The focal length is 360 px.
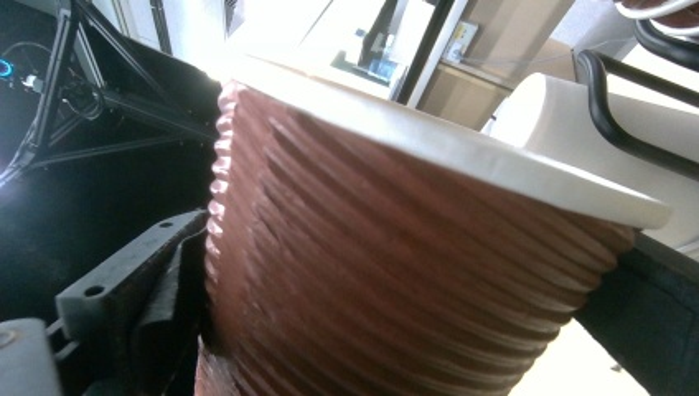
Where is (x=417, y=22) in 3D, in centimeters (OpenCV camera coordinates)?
(28.6, -73.3, 148.8)

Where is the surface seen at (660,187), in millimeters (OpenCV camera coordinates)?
(134, -5, 154)

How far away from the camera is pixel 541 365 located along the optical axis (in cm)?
30.7

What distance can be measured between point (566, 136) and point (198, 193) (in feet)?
4.922

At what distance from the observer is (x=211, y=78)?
1.394 meters

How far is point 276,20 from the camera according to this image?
3.434 meters

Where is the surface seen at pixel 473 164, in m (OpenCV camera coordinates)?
(0.017, -0.005, 0.049)

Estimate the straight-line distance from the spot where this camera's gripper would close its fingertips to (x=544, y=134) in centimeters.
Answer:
9.5

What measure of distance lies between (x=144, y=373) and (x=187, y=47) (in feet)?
9.925

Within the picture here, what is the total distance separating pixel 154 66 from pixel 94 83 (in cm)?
24.8

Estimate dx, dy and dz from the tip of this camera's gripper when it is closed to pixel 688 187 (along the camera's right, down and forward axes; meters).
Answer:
(0.135, -0.011, 0.039)

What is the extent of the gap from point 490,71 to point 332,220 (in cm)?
169.4

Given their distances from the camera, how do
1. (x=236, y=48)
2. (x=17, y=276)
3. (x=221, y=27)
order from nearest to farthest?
(x=17, y=276), (x=221, y=27), (x=236, y=48)

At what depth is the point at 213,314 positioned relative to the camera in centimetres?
7.0

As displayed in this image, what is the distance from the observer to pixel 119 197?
140.8 cm

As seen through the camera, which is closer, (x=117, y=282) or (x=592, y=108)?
(x=117, y=282)

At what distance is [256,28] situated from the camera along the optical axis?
3317mm

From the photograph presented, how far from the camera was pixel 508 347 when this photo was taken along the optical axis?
63mm

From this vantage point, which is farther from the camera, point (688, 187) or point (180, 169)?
point (180, 169)

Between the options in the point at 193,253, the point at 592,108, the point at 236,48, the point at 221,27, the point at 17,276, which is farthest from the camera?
the point at 236,48

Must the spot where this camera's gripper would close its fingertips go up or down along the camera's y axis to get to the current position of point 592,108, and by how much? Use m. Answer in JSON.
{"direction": "up", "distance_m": 0.042}

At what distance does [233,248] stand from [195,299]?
0.019m

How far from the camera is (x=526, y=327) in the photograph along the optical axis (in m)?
0.063

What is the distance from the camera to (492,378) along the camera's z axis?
6.5 cm

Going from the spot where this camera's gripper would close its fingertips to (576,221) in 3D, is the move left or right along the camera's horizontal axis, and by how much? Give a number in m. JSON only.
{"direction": "right", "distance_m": 0.026}

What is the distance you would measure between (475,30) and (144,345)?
5.378 feet

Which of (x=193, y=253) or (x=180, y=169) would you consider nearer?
(x=193, y=253)
